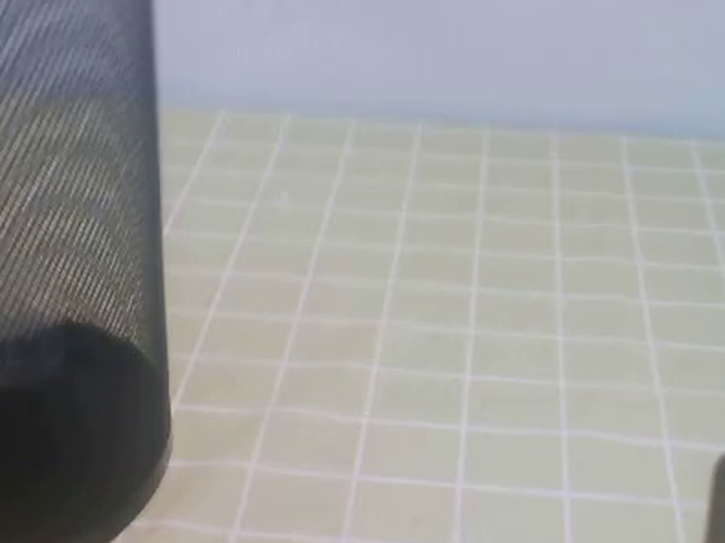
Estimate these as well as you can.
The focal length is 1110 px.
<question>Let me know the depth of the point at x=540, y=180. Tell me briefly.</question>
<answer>It's 866 mm away.</answer>
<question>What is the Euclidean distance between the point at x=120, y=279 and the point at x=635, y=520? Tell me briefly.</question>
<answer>The distance is about 278 mm.</answer>
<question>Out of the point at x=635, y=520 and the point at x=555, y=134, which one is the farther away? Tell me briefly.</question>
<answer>The point at x=555, y=134 is the farther one.</answer>
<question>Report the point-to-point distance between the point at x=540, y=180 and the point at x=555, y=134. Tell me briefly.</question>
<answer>Roughly 93 mm.</answer>
